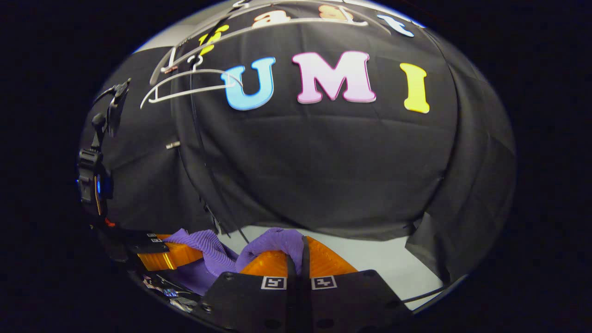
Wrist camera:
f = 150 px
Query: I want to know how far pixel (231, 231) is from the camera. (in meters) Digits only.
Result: 1.053
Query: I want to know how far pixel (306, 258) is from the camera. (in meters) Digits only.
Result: 0.096
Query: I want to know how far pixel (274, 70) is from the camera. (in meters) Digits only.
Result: 0.531
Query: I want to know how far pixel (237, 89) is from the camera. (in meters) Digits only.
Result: 0.605
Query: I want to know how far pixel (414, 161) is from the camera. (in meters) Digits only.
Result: 0.599
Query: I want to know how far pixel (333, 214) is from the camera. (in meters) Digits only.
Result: 0.874
